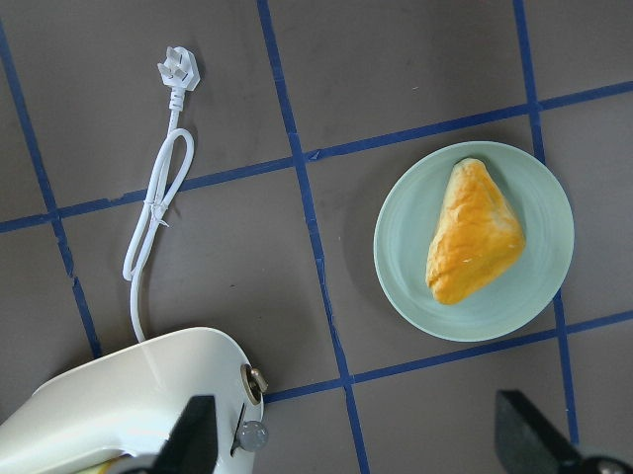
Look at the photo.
How far is the point at (x=389, y=61) from me, looking through this camera (centimetres)? Roughly is fine. Return JSON.
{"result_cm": 44}

How far does the camera sit from the point at (x=470, y=286) (centimetres)? Roughly is fine. Return JSON.
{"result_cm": 45}

Is the gap between the camera and the point at (x=463, y=84) smaller than 19cm? Return JSON.
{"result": false}

depth of the point at (x=511, y=171)
In centimetres, please. Roughly is fine. Return JSON.
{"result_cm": 46}

Please tell me the depth of the point at (x=92, y=99) as seen from the camera. In centimetres, please. Roughly is fine. Return JSON.
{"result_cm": 43}

